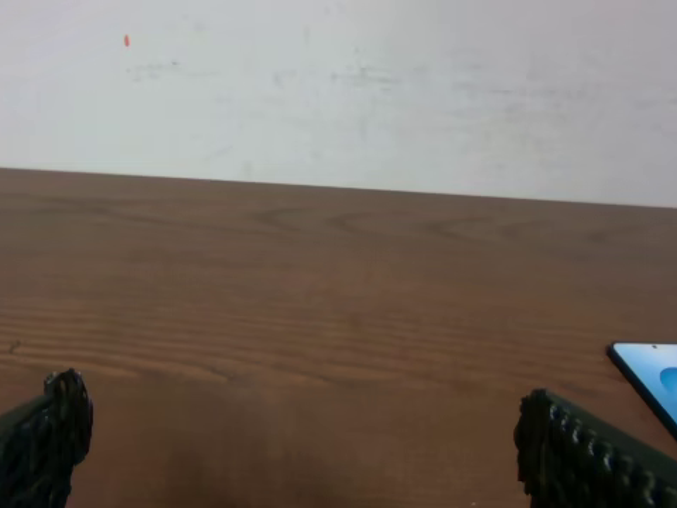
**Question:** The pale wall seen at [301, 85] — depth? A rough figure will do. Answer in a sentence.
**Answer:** The picture puts the pale wall seen at [301, 85] at a depth of 55 cm.

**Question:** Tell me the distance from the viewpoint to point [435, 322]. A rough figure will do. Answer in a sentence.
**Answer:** Point [435, 322] appears at a camera distance of 40 cm.

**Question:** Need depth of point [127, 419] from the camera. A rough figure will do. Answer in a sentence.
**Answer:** The z-distance from the camera to point [127, 419] is 28 cm.

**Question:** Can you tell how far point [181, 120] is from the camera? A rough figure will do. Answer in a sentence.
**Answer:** The camera sees point [181, 120] at a depth of 56 cm.

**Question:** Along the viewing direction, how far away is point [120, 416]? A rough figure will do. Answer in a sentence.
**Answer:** From where the picture was taken, point [120, 416] is about 28 cm away.

